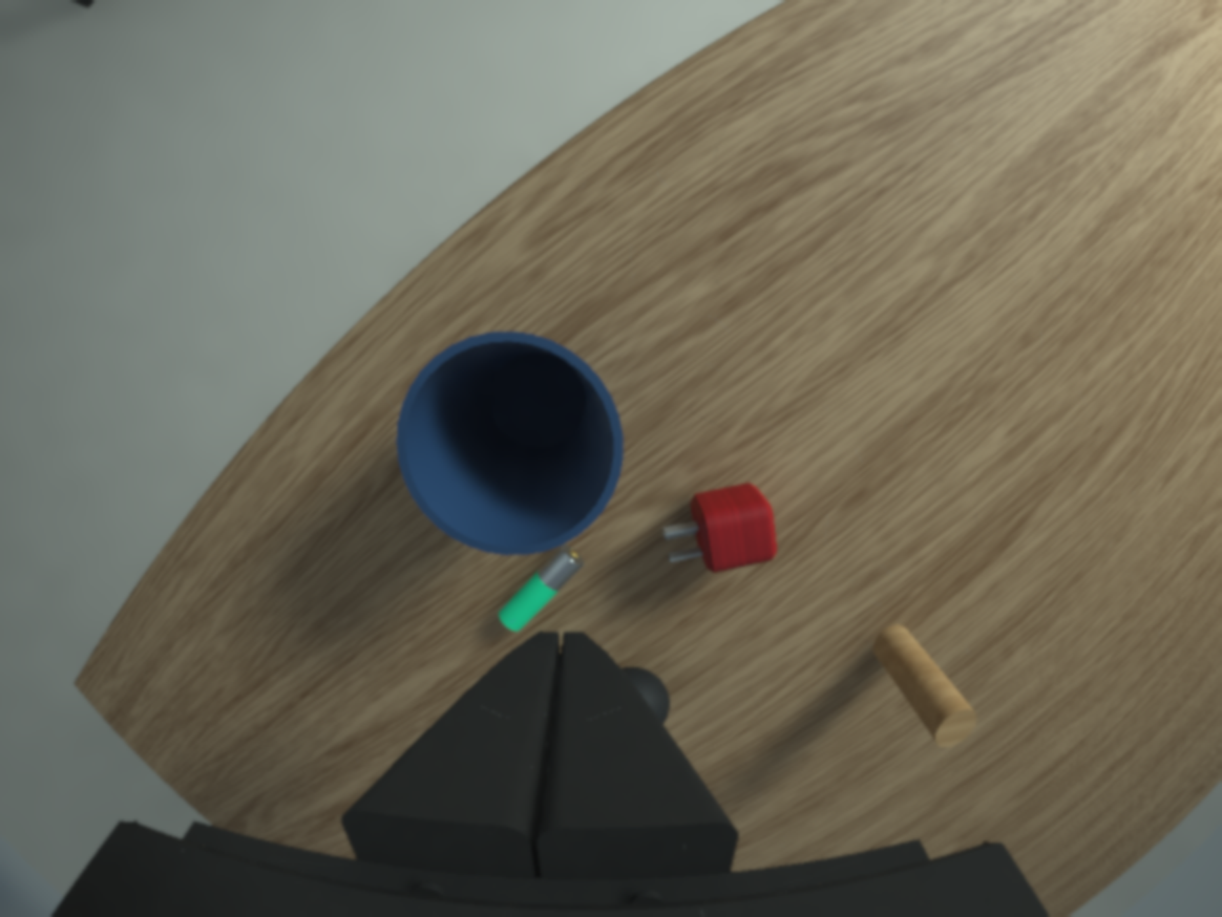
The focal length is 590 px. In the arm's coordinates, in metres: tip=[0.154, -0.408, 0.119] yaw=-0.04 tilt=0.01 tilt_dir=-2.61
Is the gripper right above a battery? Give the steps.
Battery: pixel (541, 587)
Where the gripper would land: (578, 505)
Offset right in the image: about -0.018 m
Offset up in the image: about -0.037 m
Image right, in the arm's axes = (cos(yaw), sin(yaw)) = (cos(-0.04), sin(-0.04)) = (0.999, -0.040)
Image up, in the arm's axes = (-sin(yaw), cos(yaw)) = (0.040, 0.999)
Move = offset right * image right + offset up * image up = -0.018 * (0.999, -0.040) + (-0.037) * (0.040, 0.999) = (-0.019, -0.036) m
New position = tip + move = (0.154, -0.408) + (-0.019, -0.036) = (0.135, -0.444) m
Length of the move = sqrt((-0.019)^2 + (-0.036)^2) = 0.041 m
Lined up (within 0.02 m)? 0.041 >= 0.02, so no
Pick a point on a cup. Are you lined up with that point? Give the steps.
Cup: pixel (510, 444)
Where the gripper would land: (578, 505)
Offset right in the image: about -0.030 m
Offset up in the image: about 0.032 m
Image right, in the arm's axes = (cos(yaw), sin(yaw)) = (cos(-0.04), sin(-0.04)) = (0.999, -0.040)
Image up, in the arm's axes = (-sin(yaw), cos(yaw)) = (0.040, 0.999)
Move = offset right * image right + offset up * image up = -0.030 * (0.999, -0.040) + 0.032 * (0.040, 0.999) = (-0.029, 0.033) m
New position = tip + move = (0.154, -0.408) + (-0.029, 0.033) = (0.125, -0.375) m
Length of the move = sqrt((-0.029)^2 + 0.033^2) = 0.044 m
Lined up (within 0.02 m)? 0.044 >= 0.02, so no
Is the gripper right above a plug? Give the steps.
Plug: pixel (728, 528)
Where the gripper would land: (578, 505)
Offset right in the image: about 0.064 m
Offset up in the image: about 0.003 m
Image right, in the arm's axes = (cos(yaw), sin(yaw)) = (cos(-0.04), sin(-0.04)) = (0.999, -0.040)
Image up, in the arm's axes = (-sin(yaw), cos(yaw)) = (0.040, 0.999)
Move = offset right * image right + offset up * image up = 0.064 * (0.999, -0.040) + 0.003 * (0.040, 0.999) = (0.064, 0.000) m
New position = tip + move = (0.154, -0.408) + (0.064, 0.000) = (0.218, -0.408) m
Length of the move = sqrt(0.064^2 + 0.000^2) = 0.064 m
Lined up (within 0.02 m)? 0.064 >= 0.02, so no
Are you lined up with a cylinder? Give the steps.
Cylinder: pixel (925, 686)
Where the gripper would land: (578, 505)
Offset right in the image: about 0.170 m
Offset up in the image: about -0.078 m
Image right, in the arm's axes = (cos(yaw), sin(yaw)) = (cos(-0.04), sin(-0.04)) = (0.999, -0.040)
Image up, in the arm's axes = (-sin(yaw), cos(yaw)) = (0.040, 0.999)
Move = offset right * image right + offset up * image up = 0.170 * (0.999, -0.040) + (-0.078) * (0.040, 0.999) = (0.167, -0.085) m
New position = tip + move = (0.154, -0.408) + (0.167, -0.085) = (0.321, -0.493) m
Length of the move = sqrt(0.167^2 + (-0.085)^2) = 0.187 m
Lined up (within 0.02 m)? 0.187 >= 0.02, so no
